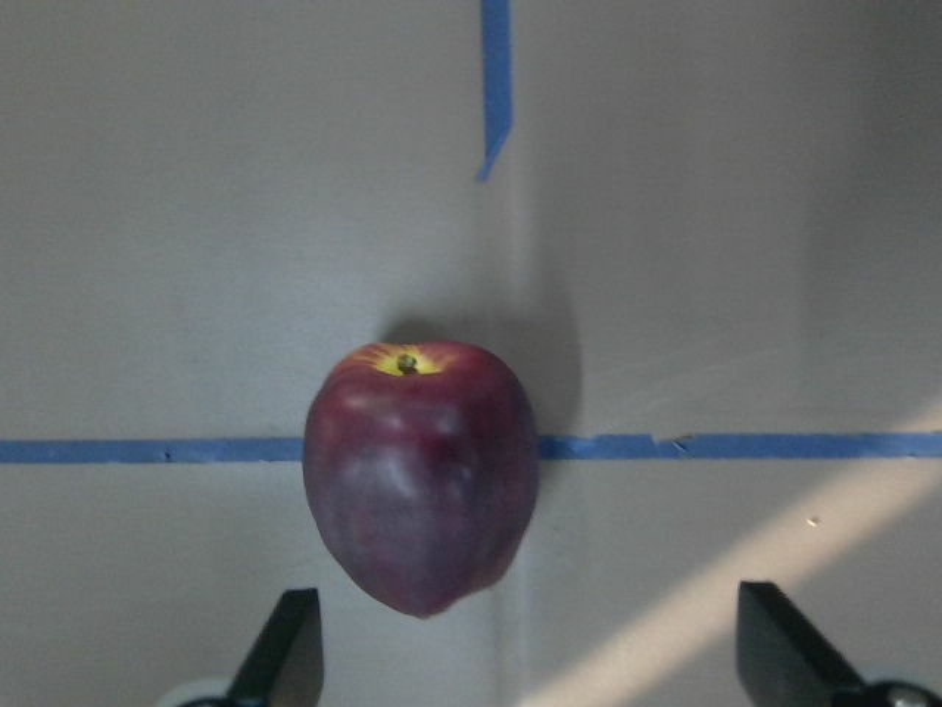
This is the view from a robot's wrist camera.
(1) Is the breadth of the red apple smaller than 20 centimetres? (yes/no)
Solution: yes
